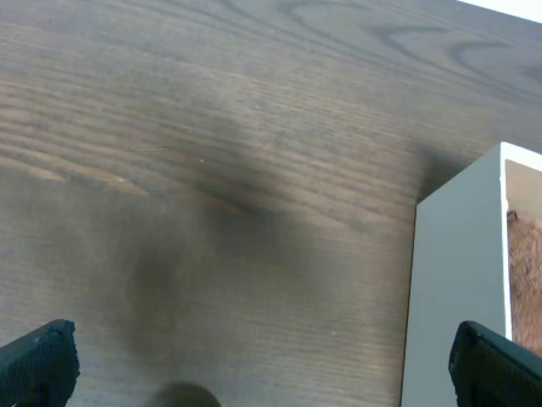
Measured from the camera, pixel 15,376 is 7.2 centimetres away.
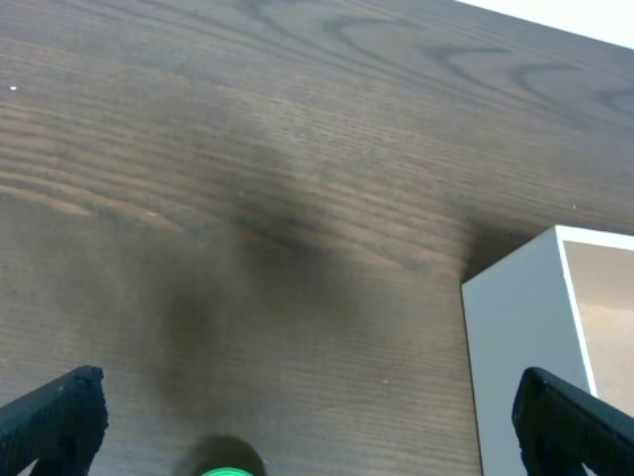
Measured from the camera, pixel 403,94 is 40.8 centimetres away.
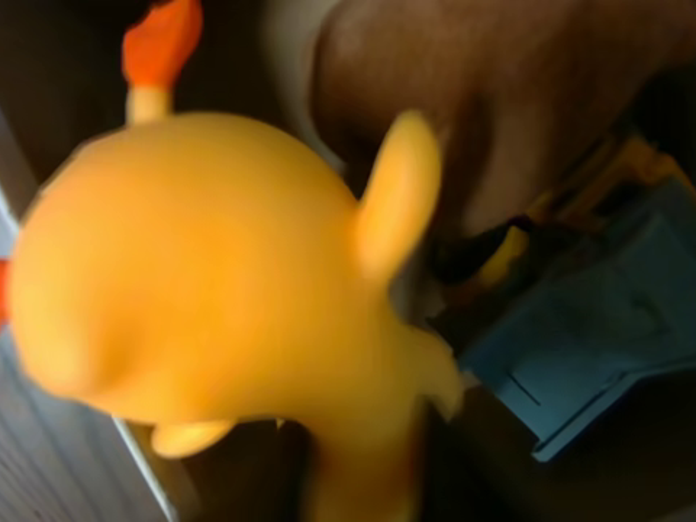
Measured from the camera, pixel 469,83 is 10.1 centimetres away.
